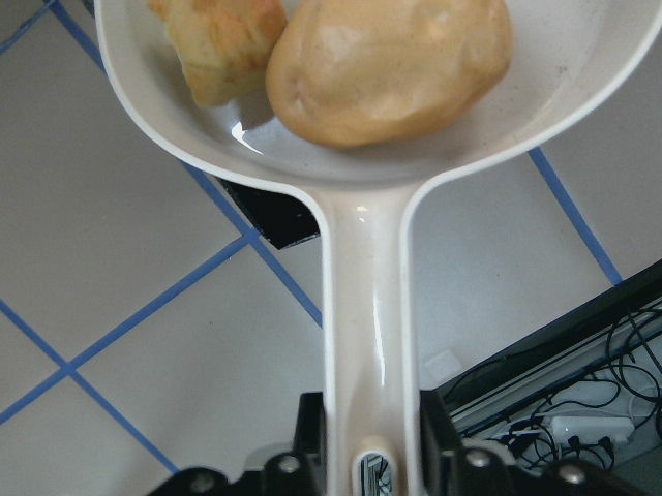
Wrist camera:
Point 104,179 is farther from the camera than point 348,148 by 9 inches.
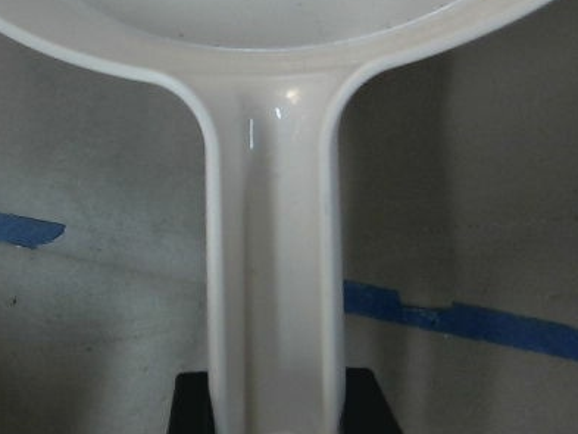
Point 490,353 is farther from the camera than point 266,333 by 3 inches.
